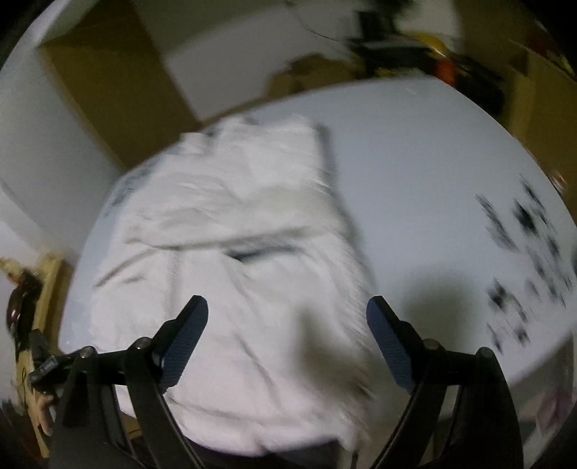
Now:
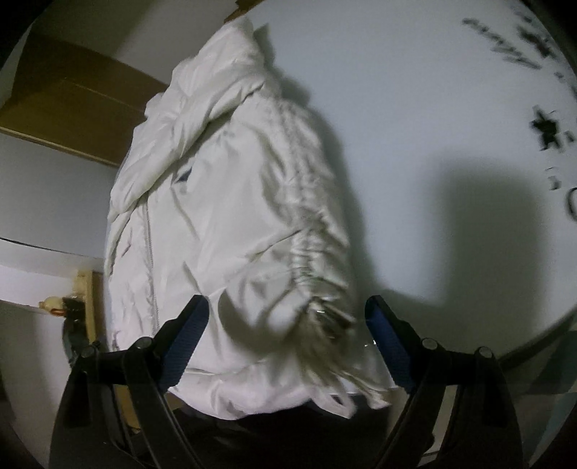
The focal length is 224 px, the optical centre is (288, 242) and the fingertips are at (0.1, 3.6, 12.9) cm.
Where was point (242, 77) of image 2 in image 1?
[324, 208]
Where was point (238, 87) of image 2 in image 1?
[321, 218]
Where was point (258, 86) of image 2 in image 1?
[336, 225]
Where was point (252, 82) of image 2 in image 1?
[332, 218]
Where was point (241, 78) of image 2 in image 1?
[324, 209]
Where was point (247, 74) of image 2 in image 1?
[328, 208]
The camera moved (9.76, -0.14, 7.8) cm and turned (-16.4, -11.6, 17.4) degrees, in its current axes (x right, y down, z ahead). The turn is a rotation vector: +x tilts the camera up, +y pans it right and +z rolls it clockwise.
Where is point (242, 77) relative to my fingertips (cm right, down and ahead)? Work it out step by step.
In image 1: (324, 208)
Lens distortion: too large to triangulate
Depth by eye ≈ 14.4 cm
Right of the camera ≈ -3.8 cm
Down from the camera ≈ -13.6 cm
From the fingertips = (right, down, depth) - fingertips = (-3.8, -13.6, 14.4) - (0.1, 3.6, 12.9) = (-3.9, -17.2, 1.5) cm
Would closing now pinch that exact spot? no
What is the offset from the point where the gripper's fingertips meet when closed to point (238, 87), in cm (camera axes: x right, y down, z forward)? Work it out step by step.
In image 1: (321, 218)
Lens distortion: too large to triangulate
Depth by eye ≈ 14.4 cm
Right of the camera ≈ -4.0 cm
Down from the camera ≈ -12.4 cm
From the fingertips = (right, down, depth) - fingertips = (-4.0, -12.4, 14.4) - (0.1, 3.6, 12.9) = (-4.1, -16.0, 1.5) cm
Would closing now pinch that exact spot? no
